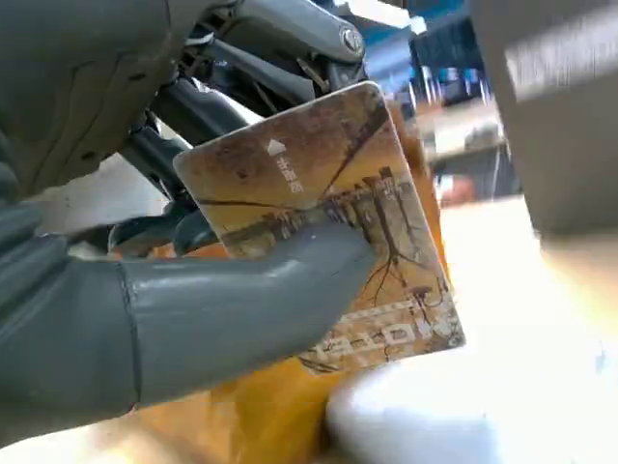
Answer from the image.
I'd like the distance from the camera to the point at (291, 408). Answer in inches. ~6.5in
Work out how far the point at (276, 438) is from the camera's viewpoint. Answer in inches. ~6.3in
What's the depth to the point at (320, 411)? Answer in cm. ~17.3cm
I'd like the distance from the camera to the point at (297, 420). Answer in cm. ~16.6cm
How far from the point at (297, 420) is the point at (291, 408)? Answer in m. ~0.006m
